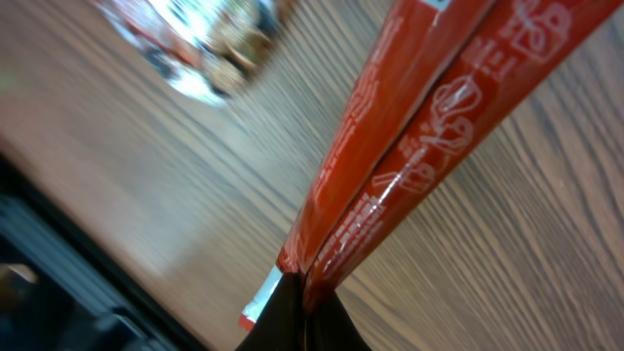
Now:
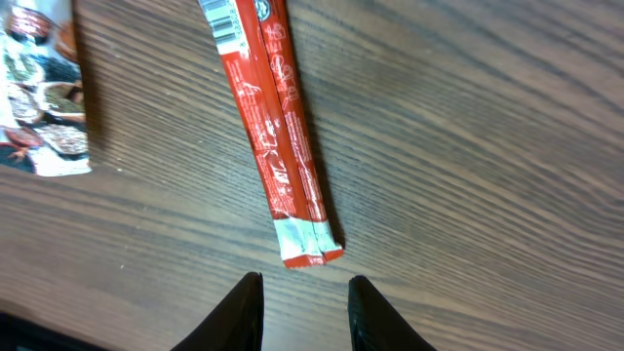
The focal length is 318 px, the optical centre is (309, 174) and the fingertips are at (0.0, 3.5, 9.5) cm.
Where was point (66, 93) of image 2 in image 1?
[257, 43]
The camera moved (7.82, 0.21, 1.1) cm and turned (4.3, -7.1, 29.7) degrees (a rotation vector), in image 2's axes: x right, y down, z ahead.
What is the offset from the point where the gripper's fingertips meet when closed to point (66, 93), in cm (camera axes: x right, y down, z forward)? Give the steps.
In image 1: (257, 43)
Lens distortion: small
With the camera's turn undone = (257, 43) rotated by (-4.3, 7.1, -29.7) degrees = (247, 103)
Shift in x = 247 - 66 = 181 px
Pixels from centre = 247 - 309 = -62 px
Depth = (focal length · move right - pixels from centre · move ahead) / shift = (318 · 7.82 - (-62) · 1.1) / 181 = (2486.76 - (-68.2)) / 181 = 2554.96 / 181 = 14.1 cm
Right of the camera = (x - centre x) · depth / focal length = (66 - 309) · 14.1 / 318 = -10.8 cm
Down from the camera = (y - centre y) · depth / focal length = (93 - 174) · 14.1 / 318 = -3.6 cm
From the fingertips = (right, down, depth) - fingertips = (-10.8, -3.6, 14.1) - (0.0, 3.5, 9.5) = (-10.8, -7.1, 4.6) cm
Would closing now pinch that exact spot? no
